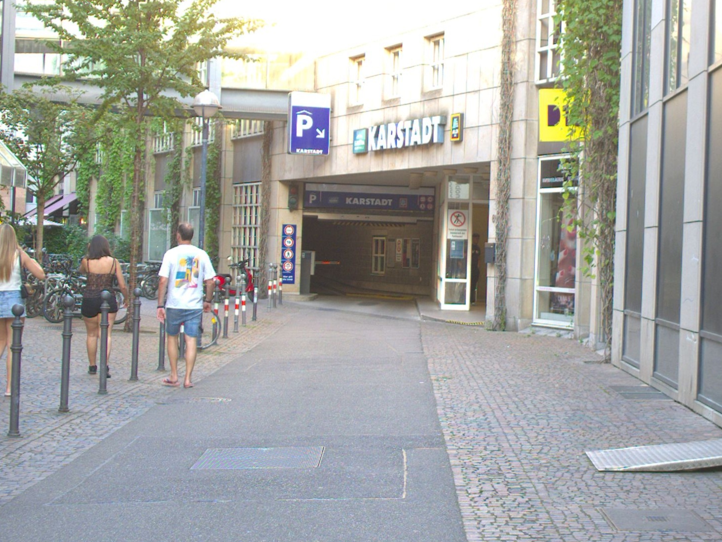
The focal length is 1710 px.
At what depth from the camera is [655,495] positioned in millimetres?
10654

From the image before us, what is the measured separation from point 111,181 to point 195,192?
15.4 m

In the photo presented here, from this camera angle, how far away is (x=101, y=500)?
414 inches

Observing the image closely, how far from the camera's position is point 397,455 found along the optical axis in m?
12.5

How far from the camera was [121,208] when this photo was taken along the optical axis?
218ft

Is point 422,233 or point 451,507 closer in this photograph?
point 451,507

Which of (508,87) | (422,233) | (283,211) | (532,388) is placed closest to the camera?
(532,388)

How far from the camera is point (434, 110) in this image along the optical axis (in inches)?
1459

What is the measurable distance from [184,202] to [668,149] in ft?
128

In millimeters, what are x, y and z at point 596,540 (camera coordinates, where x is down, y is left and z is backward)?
(1408, -1242, -9005)

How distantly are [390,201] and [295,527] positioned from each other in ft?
123

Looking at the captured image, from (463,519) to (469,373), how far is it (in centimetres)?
1125

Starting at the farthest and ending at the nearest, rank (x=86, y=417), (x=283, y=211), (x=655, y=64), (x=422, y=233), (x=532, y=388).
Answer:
(x=422, y=233)
(x=283, y=211)
(x=655, y=64)
(x=532, y=388)
(x=86, y=417)

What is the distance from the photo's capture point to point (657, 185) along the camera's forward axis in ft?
67.5

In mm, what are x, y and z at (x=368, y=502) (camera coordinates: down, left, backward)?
(1379, -44, -10280)

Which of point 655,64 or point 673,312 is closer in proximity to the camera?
point 673,312

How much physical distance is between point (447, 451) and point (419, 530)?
12.2 ft

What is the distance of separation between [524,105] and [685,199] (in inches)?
570

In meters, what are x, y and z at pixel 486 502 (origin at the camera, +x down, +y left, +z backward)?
(1.37, -0.75, -10.19)

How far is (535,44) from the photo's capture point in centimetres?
3235

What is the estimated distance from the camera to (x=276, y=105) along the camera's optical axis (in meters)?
43.5

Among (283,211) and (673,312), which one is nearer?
(673,312)

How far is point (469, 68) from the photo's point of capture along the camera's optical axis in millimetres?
35281
